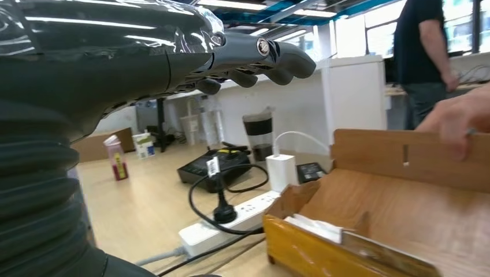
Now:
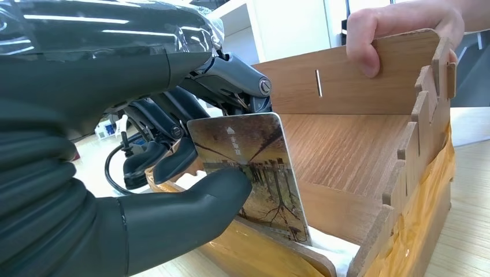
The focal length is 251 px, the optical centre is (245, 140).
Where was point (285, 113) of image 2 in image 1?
[368, 173]
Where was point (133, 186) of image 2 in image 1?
[222, 221]
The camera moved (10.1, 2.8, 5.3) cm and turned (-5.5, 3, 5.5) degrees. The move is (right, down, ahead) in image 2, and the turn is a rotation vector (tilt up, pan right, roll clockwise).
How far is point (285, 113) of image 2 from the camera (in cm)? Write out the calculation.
Match in image 1: (368, 173)
Lens distortion: small
With the camera's turn undone = (368, 173) rotated by (5.5, -3, -5.5) degrees = (353, 137)
Shift in x = 353 - 285 = 68 px
Pixels from centre = 353 - 245 = 108 px
Depth = (focal length · move right - pixels from centre · move ahead) / shift = (251 · 10.1 - 108 · 5.3) / 68 = (2535.1 - 572.4) / 68 = 1962.7 / 68 = 28.9 cm
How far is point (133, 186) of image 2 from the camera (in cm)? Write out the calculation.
Match in image 1: (222, 221)
Lens distortion: small
With the camera's turn undone = (222, 221) rotated by (5.5, -3, -5.5) degrees = (216, 198)
Shift in x = 216 - 133 = 83 px
Pixels from centre = 216 - 245 = -29 px
Depth = (focal length · move right - pixels from centre · move ahead) / shift = (251 · 10.1 - (-29) · 5.3) / 83 = (2535.1 - (-153.7)) / 83 = 2688.8 / 83 = 32.4 cm
